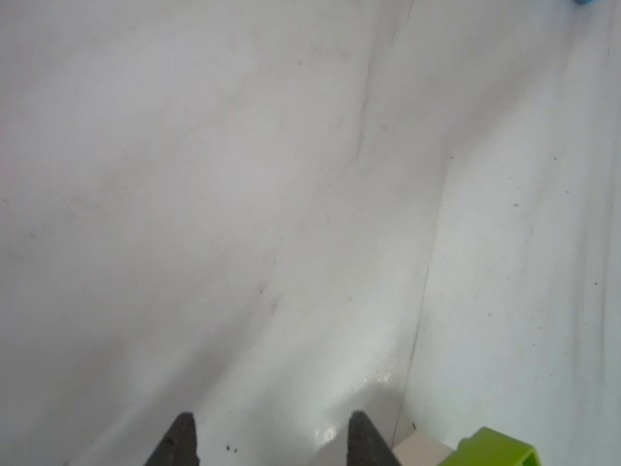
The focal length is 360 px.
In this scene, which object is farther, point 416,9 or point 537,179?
point 537,179

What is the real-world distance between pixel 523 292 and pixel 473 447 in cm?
8.6

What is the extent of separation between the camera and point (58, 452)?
9.8 centimetres

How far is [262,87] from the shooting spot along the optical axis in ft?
0.462

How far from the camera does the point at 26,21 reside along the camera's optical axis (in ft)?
0.350

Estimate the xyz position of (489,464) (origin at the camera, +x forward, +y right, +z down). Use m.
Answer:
(0.128, 0.060, 0.073)

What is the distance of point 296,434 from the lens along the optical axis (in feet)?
0.431

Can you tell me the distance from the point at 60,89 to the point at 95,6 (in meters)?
0.031

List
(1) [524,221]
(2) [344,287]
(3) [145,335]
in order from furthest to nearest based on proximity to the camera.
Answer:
(1) [524,221], (2) [344,287], (3) [145,335]

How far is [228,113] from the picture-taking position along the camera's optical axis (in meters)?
0.133

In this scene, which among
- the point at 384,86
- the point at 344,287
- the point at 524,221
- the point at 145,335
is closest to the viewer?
the point at 145,335

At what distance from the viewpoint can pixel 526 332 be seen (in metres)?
0.190

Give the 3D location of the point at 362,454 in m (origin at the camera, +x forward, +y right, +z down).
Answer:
(0.082, 0.011, 0.046)

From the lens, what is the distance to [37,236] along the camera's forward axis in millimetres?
101

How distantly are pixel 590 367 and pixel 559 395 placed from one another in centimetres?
2.9

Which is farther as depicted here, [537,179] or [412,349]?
[537,179]

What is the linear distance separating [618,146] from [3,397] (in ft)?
1.100

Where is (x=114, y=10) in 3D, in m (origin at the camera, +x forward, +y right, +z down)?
(0.119, -0.069, -0.073)

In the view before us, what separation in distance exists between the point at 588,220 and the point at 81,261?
0.260 m

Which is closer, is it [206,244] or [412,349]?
[206,244]

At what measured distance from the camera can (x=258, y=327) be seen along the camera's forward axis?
0.129 meters

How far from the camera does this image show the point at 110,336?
0.353 feet

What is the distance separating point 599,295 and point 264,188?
20.5 centimetres
